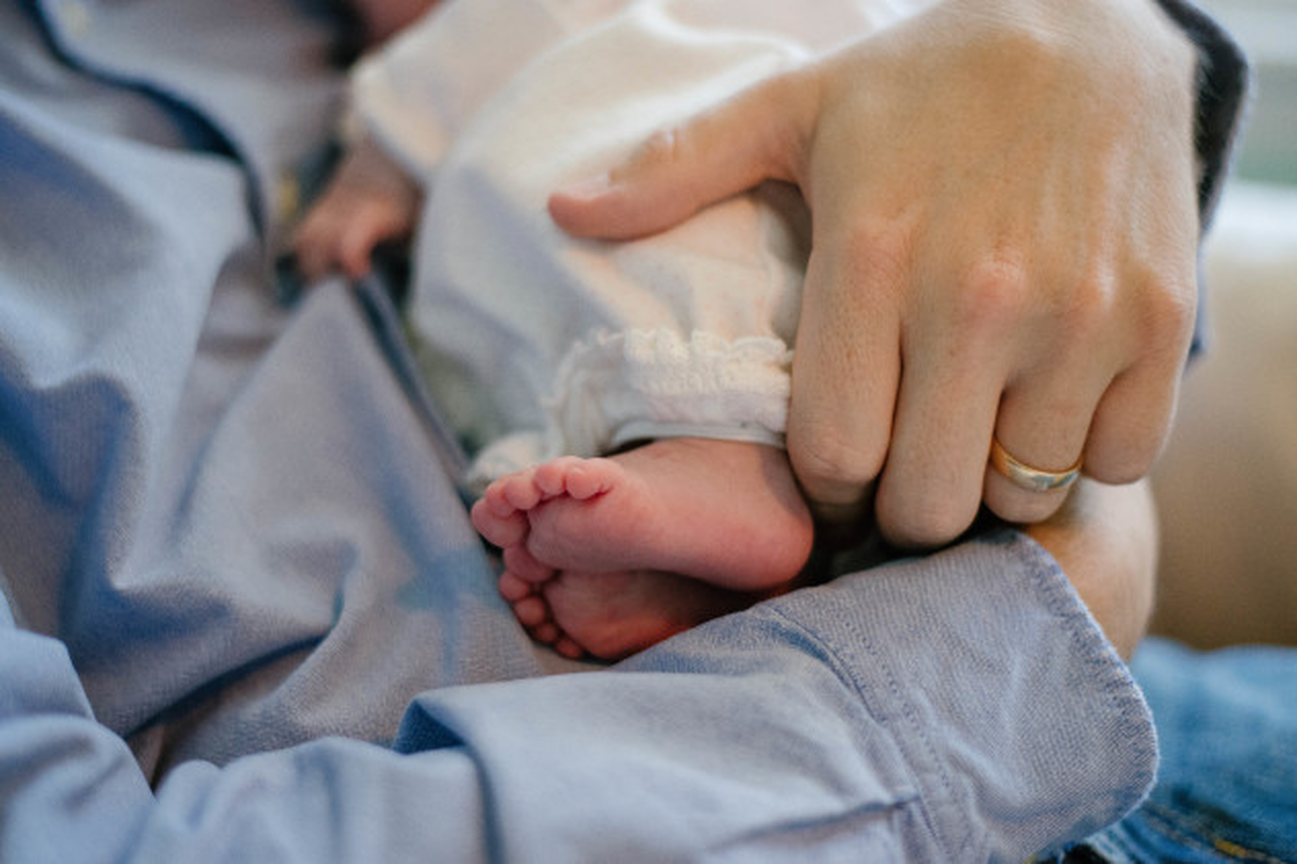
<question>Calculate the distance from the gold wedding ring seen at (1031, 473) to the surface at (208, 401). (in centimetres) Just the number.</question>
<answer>22</answer>
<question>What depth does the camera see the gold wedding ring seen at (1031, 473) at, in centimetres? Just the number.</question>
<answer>33</answer>
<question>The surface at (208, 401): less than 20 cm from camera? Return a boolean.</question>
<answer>False</answer>
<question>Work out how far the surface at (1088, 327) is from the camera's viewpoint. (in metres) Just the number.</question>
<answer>0.31</answer>
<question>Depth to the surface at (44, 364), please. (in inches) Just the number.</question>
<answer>13</answer>
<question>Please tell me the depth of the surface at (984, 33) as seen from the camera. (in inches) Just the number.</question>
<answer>13</answer>
